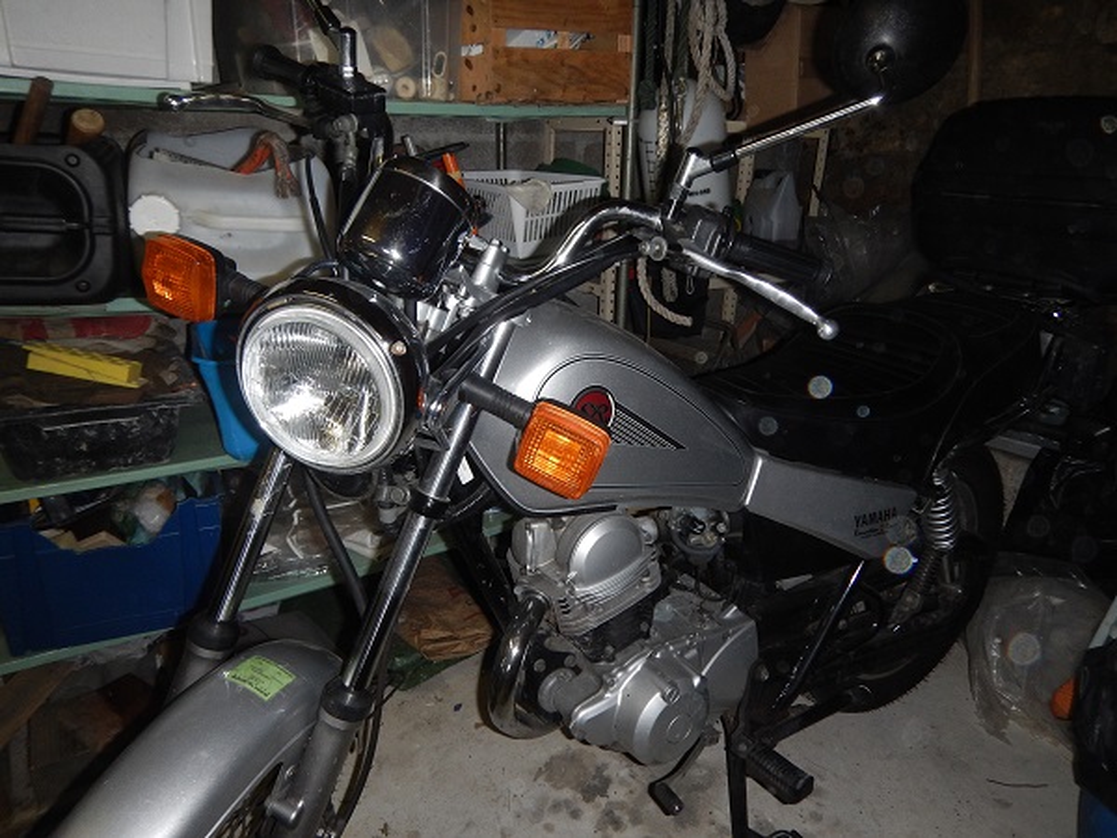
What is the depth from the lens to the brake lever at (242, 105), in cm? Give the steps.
Edges: (156, 98), (306, 119)
True size parallel to the image plane: about 17.3 cm
Apparent size = sqrt((306 - 156)^2 + (119 - 98)^2) = 151 px
Focal length: about 770 px
Depth = focal length * true size / apparent size = 770 * 17.3 / 151 = 88.2 cm
